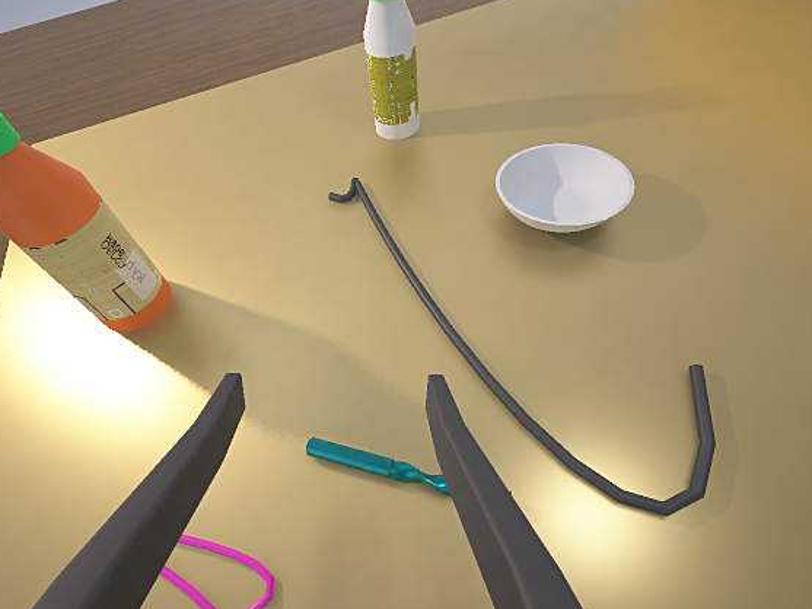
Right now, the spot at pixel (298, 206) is twenty-eight centimetres from the gripper tips.
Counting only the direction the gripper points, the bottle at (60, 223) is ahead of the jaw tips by thirteen centimetres.
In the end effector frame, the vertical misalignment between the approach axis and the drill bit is eight centimetres down.
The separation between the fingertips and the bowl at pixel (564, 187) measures thirty centimetres.
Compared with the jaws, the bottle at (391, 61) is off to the right.
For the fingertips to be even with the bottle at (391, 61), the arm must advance thirty-one centimetres.
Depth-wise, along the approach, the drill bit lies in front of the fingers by five centimetres.
